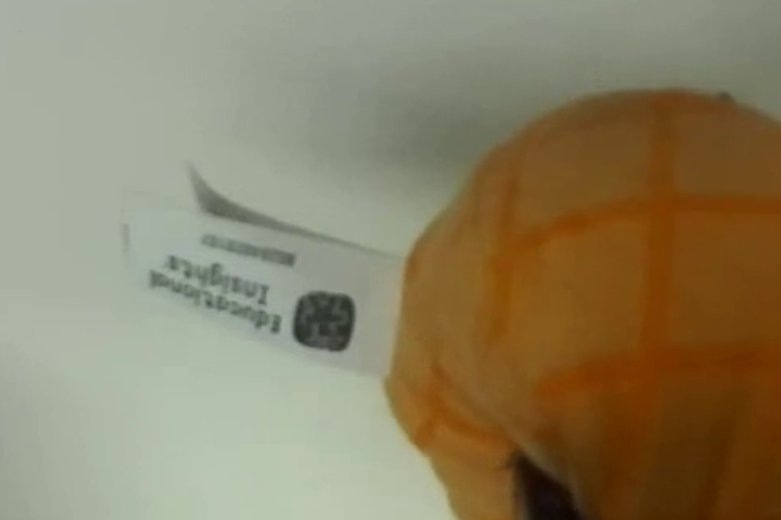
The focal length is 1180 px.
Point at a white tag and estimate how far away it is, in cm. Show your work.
Pixel: (271, 280)
Endpoints: (238, 333), (285, 225)
Span in the image = √((285 − 238)² + (333 − 225)²) = 118 px
Actual span ≈ 2.6 cm
Distance from the camera = focal length × actual span / span in the image = 1180 × 2.6 / 118 = 26.0 cm
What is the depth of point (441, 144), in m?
0.233
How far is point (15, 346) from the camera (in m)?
0.279
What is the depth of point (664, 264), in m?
0.144
